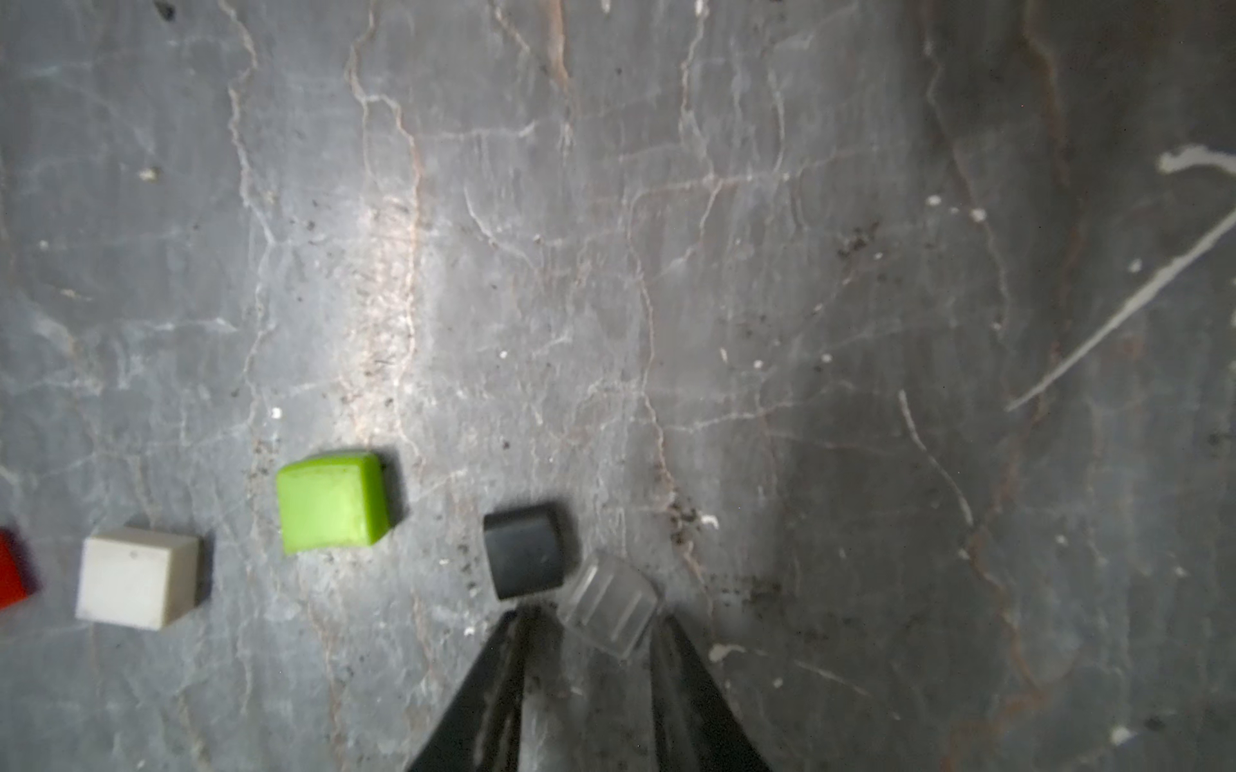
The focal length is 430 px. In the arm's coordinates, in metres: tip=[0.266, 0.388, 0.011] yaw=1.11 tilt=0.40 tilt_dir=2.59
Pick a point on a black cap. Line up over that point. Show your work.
Black cap: at (525, 551)
Spot straight below the gripper: (599, 628)
Gap right in the image ≈ -0.016 m
Gap up in the image ≈ 0.018 m
Image right, in the arm's axes = (cos(yaw), sin(yaw)) = (cos(1.11), sin(1.11)) = (0.445, 0.896)
Image up, in the arm's axes = (-sin(yaw), cos(yaw)) = (-0.896, 0.445)
Move = gap right · image right + gap up · image up = -0.016 · (0.445, 0.896) + 0.018 · (-0.896, 0.445) = (-0.023, -0.006) m
Target = tip + move = (0.266, 0.388) + (-0.023, -0.006) = (0.243, 0.382) m
Length of the move = √((-0.023)² + (-0.006)²) = 0.024 m
Lined up before moving (within 0.02 m)? 0.024 ≥ 0.02, so no
